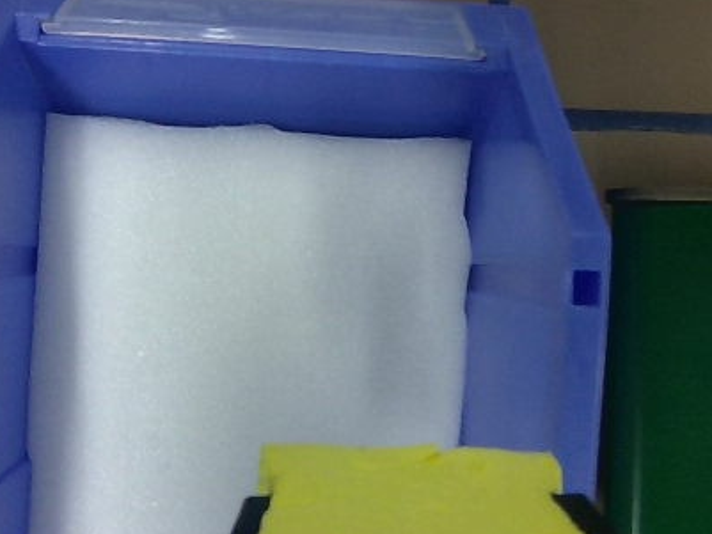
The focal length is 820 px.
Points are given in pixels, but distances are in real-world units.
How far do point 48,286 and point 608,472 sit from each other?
0.228m

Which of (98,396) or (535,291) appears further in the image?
(98,396)

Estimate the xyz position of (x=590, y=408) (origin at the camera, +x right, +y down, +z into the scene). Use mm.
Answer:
(66, 40, 234)

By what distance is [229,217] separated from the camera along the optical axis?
1.074ft

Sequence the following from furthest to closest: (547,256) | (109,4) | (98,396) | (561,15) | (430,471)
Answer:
(561,15)
(98,396)
(109,4)
(547,256)
(430,471)

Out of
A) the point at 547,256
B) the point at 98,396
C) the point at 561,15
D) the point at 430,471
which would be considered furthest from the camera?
the point at 561,15

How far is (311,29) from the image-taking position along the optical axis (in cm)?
29.6

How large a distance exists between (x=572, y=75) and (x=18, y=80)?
0.232 m

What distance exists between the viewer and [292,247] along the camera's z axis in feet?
1.083

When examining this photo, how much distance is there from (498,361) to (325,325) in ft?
0.245

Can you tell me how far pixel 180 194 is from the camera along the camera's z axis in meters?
0.325

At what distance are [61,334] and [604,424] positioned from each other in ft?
0.702

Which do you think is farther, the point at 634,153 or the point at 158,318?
the point at 634,153

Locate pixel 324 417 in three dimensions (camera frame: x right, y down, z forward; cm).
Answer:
(-1.3, 6.1, 33.4)

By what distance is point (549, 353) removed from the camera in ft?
0.801

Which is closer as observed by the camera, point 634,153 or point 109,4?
point 109,4

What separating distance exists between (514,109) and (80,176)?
16.8 centimetres

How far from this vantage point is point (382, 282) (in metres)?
0.334

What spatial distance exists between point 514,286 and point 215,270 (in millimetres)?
119

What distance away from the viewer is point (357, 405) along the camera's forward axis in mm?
335

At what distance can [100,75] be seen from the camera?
11.86 inches

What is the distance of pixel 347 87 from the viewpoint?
0.310 metres

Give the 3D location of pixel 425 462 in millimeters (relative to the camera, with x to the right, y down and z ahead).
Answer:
(13, 36, 152)
